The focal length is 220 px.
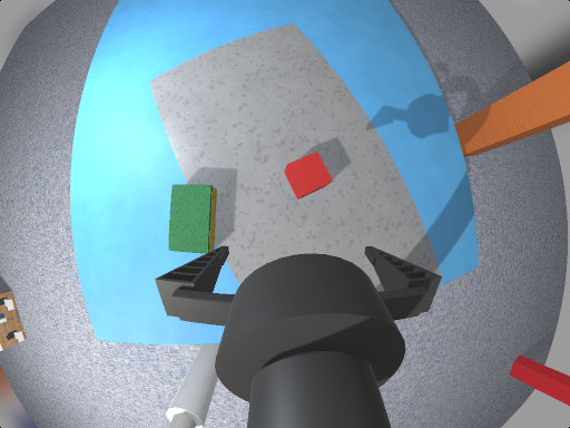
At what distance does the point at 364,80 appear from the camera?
396mm

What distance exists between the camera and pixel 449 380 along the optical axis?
1038 mm

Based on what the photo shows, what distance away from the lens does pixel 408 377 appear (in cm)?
101.2

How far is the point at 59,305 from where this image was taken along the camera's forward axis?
844 mm

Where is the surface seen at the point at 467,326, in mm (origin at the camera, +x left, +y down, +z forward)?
(-1317, 810, 1068)

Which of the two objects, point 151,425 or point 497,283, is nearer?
point 151,425

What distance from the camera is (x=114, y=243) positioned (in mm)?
336

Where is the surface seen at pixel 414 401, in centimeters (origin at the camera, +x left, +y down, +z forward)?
(-95.6, 138.3, 100.6)

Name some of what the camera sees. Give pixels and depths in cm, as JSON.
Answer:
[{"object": "sponge", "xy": [193, 219], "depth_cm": 31.4}, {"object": "cube", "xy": [307, 175], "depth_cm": 32.0}]

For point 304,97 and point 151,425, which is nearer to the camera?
point 304,97

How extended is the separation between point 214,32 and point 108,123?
0.32 meters

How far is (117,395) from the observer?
84.0 centimetres

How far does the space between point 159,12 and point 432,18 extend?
2480mm

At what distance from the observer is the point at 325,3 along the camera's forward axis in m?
0.41

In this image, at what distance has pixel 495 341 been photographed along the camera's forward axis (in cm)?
109.8

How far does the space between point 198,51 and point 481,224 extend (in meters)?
1.78

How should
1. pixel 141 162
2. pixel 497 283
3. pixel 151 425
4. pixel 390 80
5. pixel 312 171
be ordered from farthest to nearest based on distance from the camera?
pixel 497 283 > pixel 151 425 > pixel 390 80 > pixel 141 162 > pixel 312 171

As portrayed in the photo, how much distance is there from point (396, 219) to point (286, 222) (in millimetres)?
210
